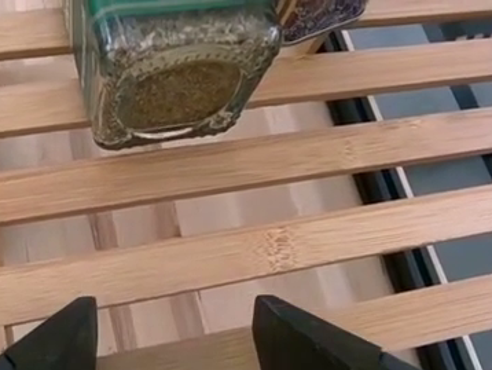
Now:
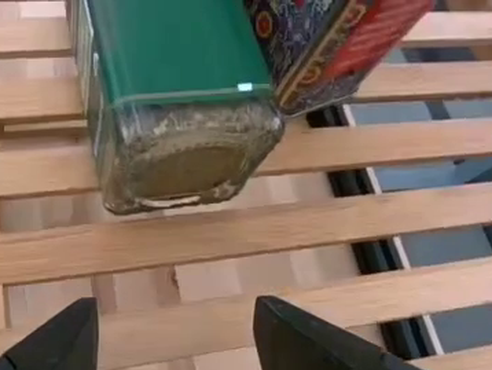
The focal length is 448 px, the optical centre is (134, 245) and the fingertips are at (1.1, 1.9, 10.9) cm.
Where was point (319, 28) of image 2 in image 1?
out of view
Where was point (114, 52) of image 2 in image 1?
out of view
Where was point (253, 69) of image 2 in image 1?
out of view
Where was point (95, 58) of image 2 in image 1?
out of view
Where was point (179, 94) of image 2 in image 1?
[166, 3]
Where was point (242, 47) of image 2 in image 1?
out of view
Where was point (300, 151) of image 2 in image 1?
[298, 79]
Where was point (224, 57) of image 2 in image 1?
out of view
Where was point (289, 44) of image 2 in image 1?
out of view
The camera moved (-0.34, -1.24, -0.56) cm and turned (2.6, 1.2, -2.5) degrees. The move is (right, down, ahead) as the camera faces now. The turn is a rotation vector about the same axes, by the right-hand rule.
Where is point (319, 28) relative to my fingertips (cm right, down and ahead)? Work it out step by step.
Same point in image 1: out of view, so can't triangulate
Depth ≈ 10.7 cm
Right of the camera = (x - centre x) * depth / focal length = (319 - 134) * 10.7 / 448 = 4.4 cm
Down from the camera = (y - centre y) * depth / focal length = (28 - 245) * 10.7 / 448 = -5.2 cm
Offset = (right, down, depth) - fingertips = (4.4, -5.2, 10.7) - (1.1, 1.9, 10.9) = (3.3, -7.1, -0.2) cm
Between the fingers? no
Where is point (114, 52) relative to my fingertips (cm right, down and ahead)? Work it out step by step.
Same point in image 1: out of view, so can't triangulate
Depth ≈ 9.9 cm
Right of the camera = (x - centre x) * depth / focal length = (114 - 134) * 9.9 / 448 = -0.4 cm
Down from the camera = (y - centre y) * depth / focal length = (52 - 245) * 9.9 / 448 = -4.3 cm
Offset = (right, down, depth) - fingertips = (-0.4, -4.3, 9.9) - (1.1, 1.9, 10.9) = (-1.5, -6.2, -1.0) cm
Between the fingers? no
